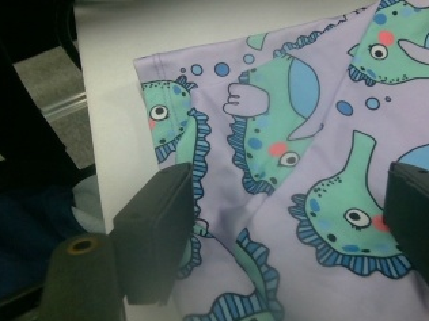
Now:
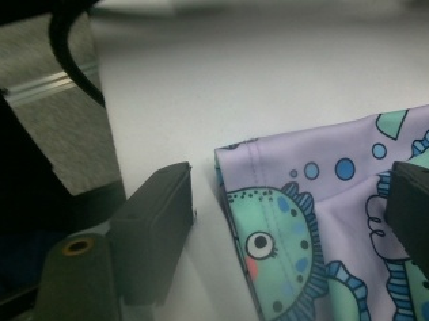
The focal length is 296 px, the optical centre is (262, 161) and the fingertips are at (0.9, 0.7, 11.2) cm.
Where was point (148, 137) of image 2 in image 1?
[104, 70]
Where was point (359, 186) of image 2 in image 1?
[231, 79]
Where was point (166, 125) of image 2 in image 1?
[116, 62]
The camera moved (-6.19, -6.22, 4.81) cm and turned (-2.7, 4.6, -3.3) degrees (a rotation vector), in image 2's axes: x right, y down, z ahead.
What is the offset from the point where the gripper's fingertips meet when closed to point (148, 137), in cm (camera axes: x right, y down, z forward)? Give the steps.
Match in image 1: (104, 70)
Lens distortion: small
With the camera's turn undone = (104, 70) rotated by (2.7, -4.6, 3.3) degrees = (75, 39)
Shift in y = 39 - 137 = -98 px
Pixels from centre = 39 - 161 = -122 px
Depth = (focal length · move down - pixels from centre · move ahead) / shift = (296 · (-6.22) - (-122) · 4.81) / (-98) = (-1841.12 - (-586.82)) / (-98) = -1254.3 / (-98) = 12.8 cm
Right of the camera = (x - centre x) · depth / focal length = (148 - 262) · 12.8 / 296 = -4.9 cm
Down from the camera = (y - centre y) · depth / focal length = (137 - 161) · 12.8 / 296 = -1.0 cm
Offset = (right, down, depth) - fingertips = (-4.9, -1.0, 12.8) - (0.9, 0.7, 11.2) = (-5.8, -1.7, 1.6) cm
Between the fingers? no
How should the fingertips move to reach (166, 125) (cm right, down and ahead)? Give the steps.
Match in image 1: (116, 62)
Lens distortion: small
With the camera's turn undone = (116, 62) rotated by (2.7, -4.6, 3.3) degrees = (89, 32)
Shift in y = 32 - 125 = -93 px
Pixels from centre = 32 - 161 = -129 px
Depth = (focal length · move down - pixels from centre · move ahead) / shift = (296 · (-6.22) - (-129) · 4.81) / (-93) = (-1841.12 - (-620.49)) / (-93) = -1220.63 / (-93) = 13.1 cm
Right of the camera = (x - centre x) · depth / focal length = (166 - 262) · 13.1 / 296 = -4.2 cm
Down from the camera = (y - centre y) · depth / focal length = (125 - 161) · 13.1 / 296 = -1.6 cm
Offset = (right, down, depth) - fingertips = (-4.2, -1.6, 13.1) - (0.9, 0.7, 11.2) = (-5.1, -2.3, 1.9) cm
Between the fingers? no
